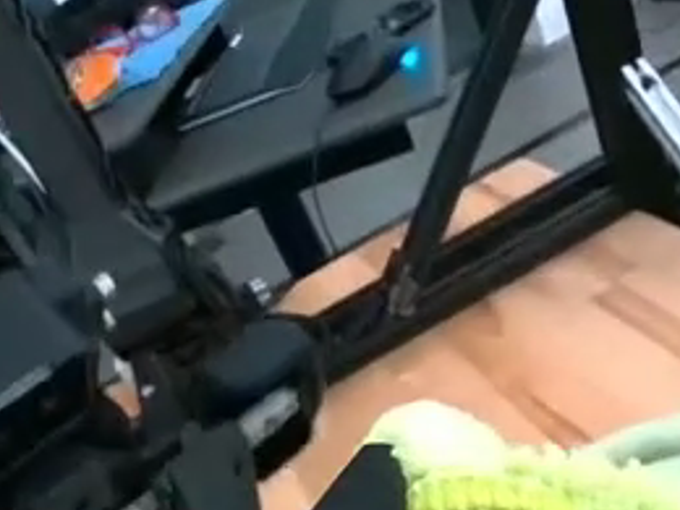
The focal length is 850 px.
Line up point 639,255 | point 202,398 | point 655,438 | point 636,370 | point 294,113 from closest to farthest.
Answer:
point 202,398
point 655,438
point 636,370
point 639,255
point 294,113

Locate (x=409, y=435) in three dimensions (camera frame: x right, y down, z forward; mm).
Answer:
(8, 22, 102)

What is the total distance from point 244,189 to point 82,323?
74.7 cm

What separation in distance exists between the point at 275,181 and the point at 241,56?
19.27 inches

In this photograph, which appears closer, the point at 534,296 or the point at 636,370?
the point at 636,370

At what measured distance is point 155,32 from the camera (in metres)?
1.423

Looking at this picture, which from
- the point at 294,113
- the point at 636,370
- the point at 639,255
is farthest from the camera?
the point at 294,113

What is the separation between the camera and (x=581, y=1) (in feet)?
1.975

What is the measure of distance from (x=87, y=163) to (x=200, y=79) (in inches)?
33.70

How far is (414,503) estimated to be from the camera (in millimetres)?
85

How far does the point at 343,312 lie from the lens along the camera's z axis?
66.6 centimetres

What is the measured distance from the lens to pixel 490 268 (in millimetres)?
646

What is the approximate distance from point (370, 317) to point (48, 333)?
0.429 m

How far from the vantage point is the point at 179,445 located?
258 millimetres

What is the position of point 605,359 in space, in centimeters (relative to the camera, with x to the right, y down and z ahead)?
(16.6, 6.6, 53.0)

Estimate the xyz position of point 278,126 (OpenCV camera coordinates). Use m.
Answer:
(-0.075, -0.152, 1.040)

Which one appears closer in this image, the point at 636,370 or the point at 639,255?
the point at 636,370

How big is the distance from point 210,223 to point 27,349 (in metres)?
0.775

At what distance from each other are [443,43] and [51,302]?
874mm

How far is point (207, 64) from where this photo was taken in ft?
4.673

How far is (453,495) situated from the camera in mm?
84

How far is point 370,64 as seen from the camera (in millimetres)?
1033
